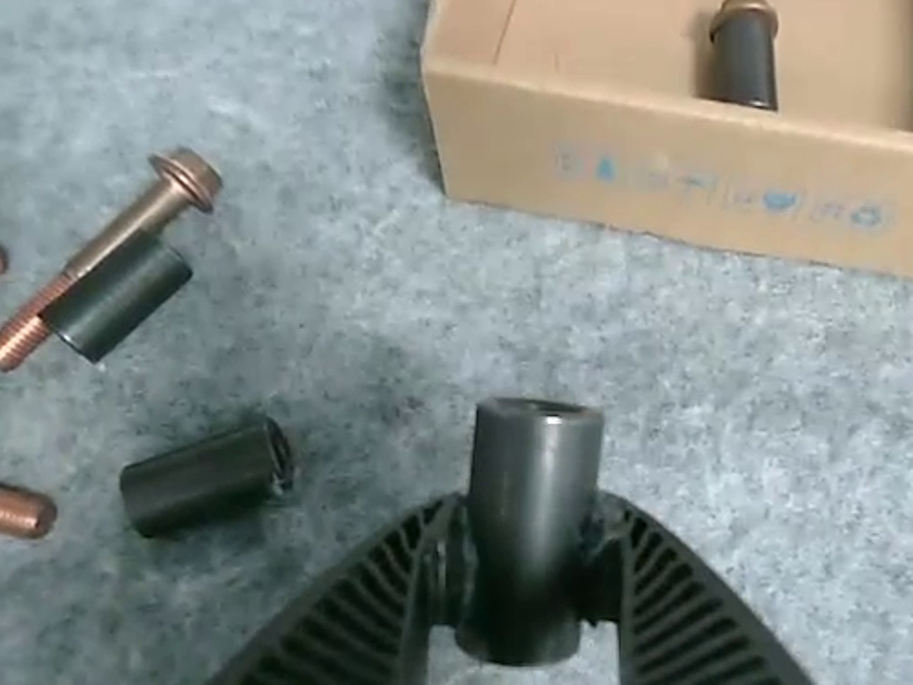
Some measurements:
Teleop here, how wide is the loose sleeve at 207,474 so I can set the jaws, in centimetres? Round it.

Something like 2 centimetres.

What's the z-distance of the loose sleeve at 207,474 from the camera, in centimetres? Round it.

The loose sleeve at 207,474 sits about 18 centimetres away.

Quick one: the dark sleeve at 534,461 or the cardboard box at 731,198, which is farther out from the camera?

The cardboard box is further away.

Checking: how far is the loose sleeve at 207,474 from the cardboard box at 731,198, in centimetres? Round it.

Roughly 14 centimetres.

